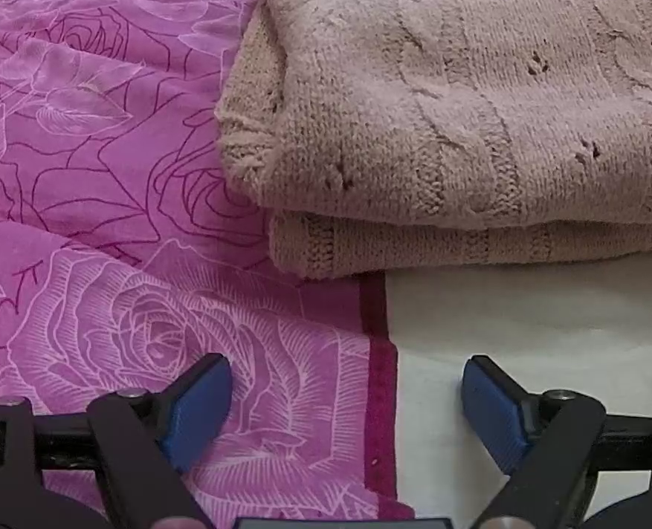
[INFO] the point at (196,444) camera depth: 0.12 metres
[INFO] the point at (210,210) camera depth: 0.20 metres
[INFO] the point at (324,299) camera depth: 0.18 metres
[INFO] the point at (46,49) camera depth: 0.25 metres
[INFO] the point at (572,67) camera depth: 0.18 metres
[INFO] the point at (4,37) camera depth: 0.26 metres
